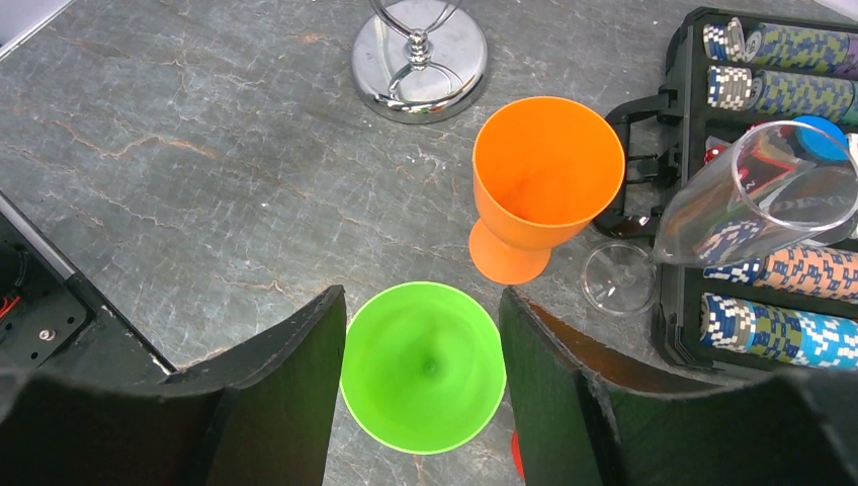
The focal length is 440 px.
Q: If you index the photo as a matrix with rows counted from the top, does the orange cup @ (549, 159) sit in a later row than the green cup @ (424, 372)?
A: no
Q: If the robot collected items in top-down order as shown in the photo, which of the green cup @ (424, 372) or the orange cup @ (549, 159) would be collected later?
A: the green cup
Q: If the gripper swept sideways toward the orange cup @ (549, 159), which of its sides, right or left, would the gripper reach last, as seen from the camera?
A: right
